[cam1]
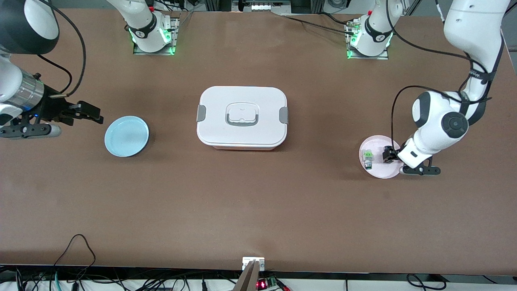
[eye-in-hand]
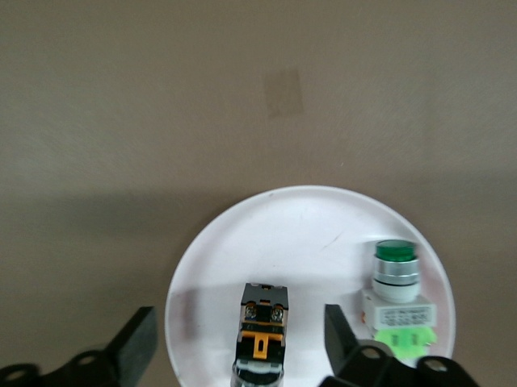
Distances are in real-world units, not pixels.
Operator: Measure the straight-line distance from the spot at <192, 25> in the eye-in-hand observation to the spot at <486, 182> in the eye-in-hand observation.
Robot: Approx. 8.7 inches
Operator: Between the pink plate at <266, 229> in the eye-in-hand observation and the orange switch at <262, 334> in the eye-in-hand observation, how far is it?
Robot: Approx. 2.5 inches
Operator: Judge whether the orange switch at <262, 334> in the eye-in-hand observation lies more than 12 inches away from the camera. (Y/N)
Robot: N
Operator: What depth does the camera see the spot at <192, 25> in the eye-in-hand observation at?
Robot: Approx. 8.0 inches
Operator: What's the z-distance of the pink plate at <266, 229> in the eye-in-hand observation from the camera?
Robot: Approx. 8.2 inches
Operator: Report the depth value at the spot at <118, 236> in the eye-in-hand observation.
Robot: Approx. 8.6 inches
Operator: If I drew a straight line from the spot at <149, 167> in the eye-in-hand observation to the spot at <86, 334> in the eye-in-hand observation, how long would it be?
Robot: Approx. 5.2 inches
